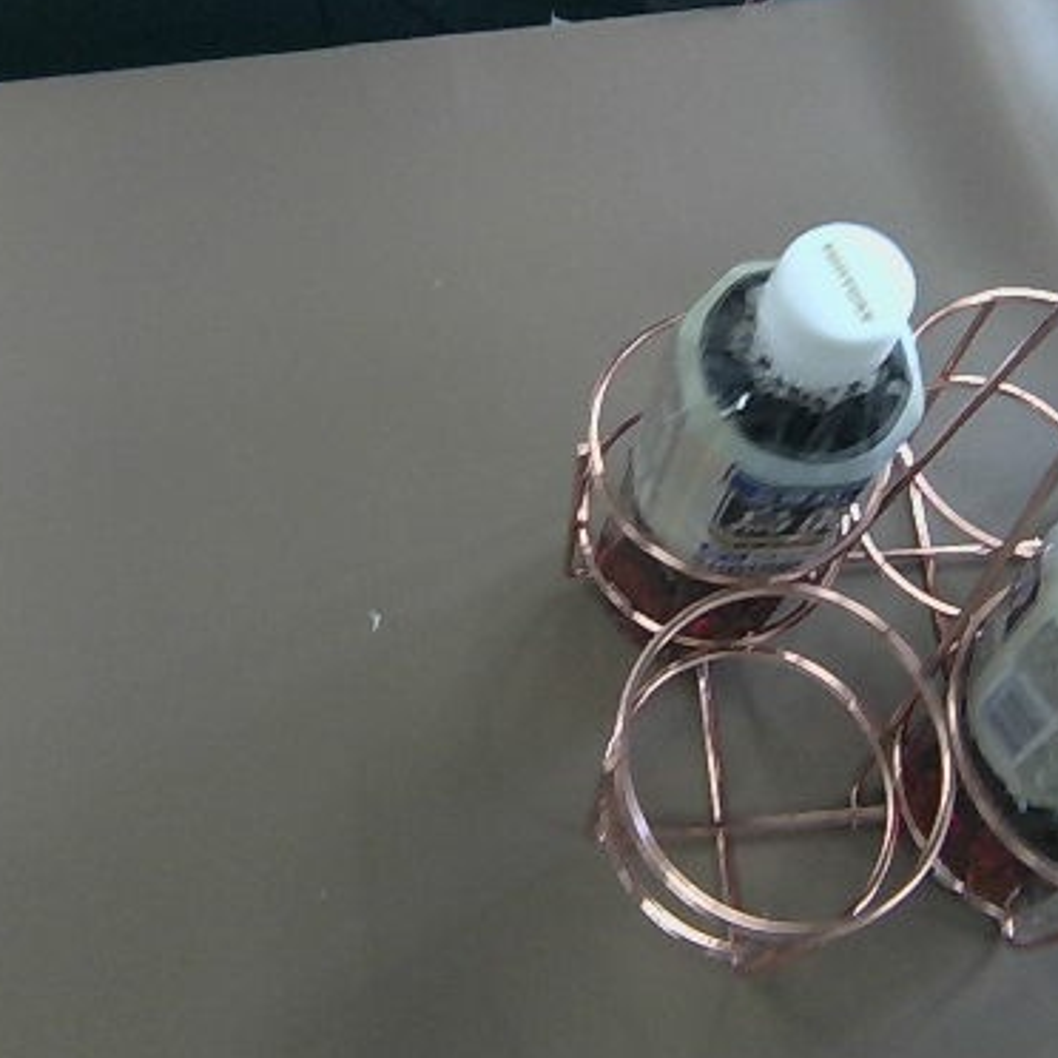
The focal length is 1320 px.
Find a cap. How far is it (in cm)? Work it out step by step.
Position in the image: (837, 297)
Edge pixels: (782, 376), (885, 236)
Apparent size = √((885 - 782)² + (376 - 236)²) = 174 px
True size ≈ 3.8 cm
Distance = focal length · true size / apparent size = 1320 · 3.8 / 174 = 28.8 cm
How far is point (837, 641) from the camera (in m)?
0.47
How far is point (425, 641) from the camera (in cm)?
46.0
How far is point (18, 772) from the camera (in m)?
0.43
